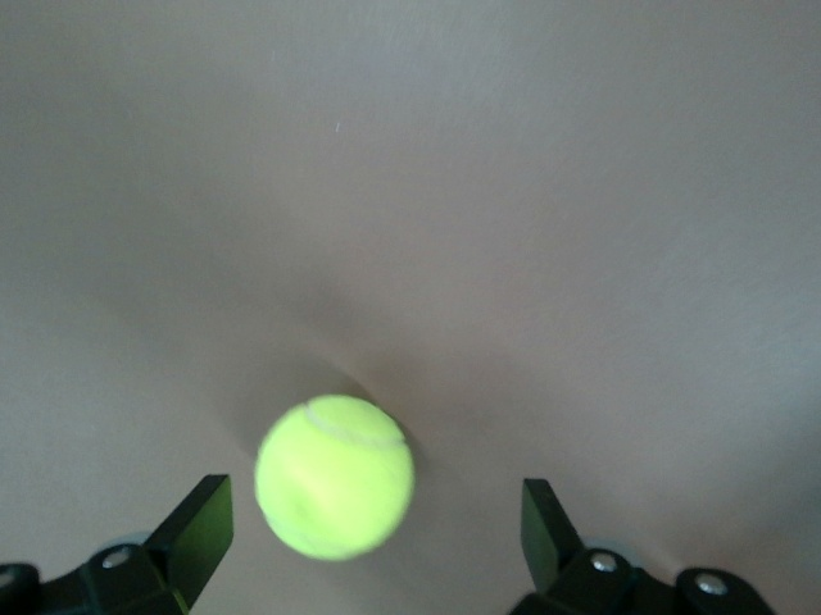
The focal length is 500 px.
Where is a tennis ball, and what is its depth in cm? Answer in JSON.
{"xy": [335, 464], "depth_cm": 18.9}
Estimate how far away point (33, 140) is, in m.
0.239
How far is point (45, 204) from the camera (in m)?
0.244
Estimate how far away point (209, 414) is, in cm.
25.4
